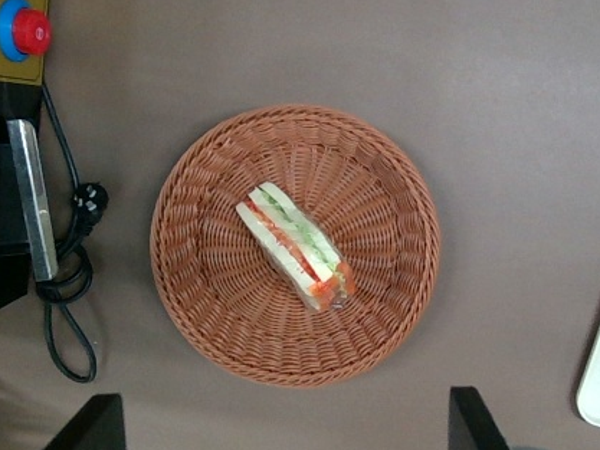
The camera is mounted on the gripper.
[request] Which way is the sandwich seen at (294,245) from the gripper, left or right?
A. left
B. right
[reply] A
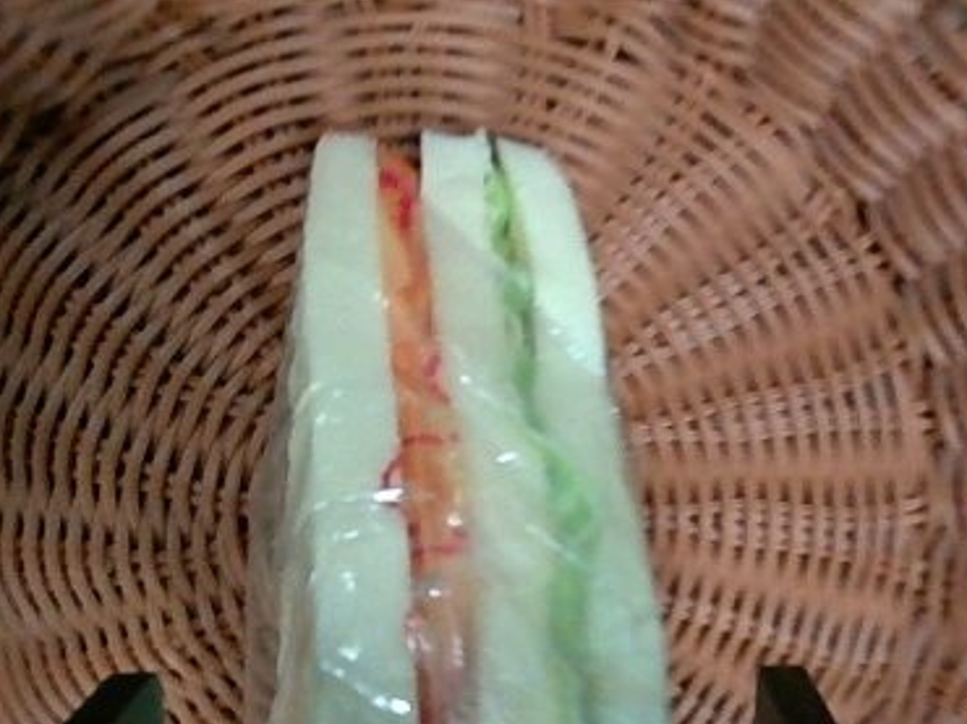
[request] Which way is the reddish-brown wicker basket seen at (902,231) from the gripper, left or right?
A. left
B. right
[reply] B
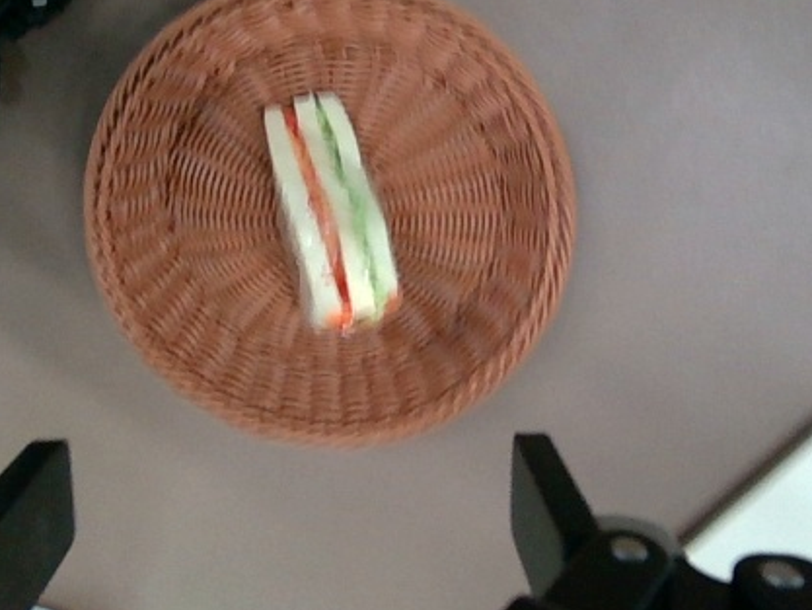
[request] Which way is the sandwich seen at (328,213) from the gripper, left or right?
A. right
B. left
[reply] B
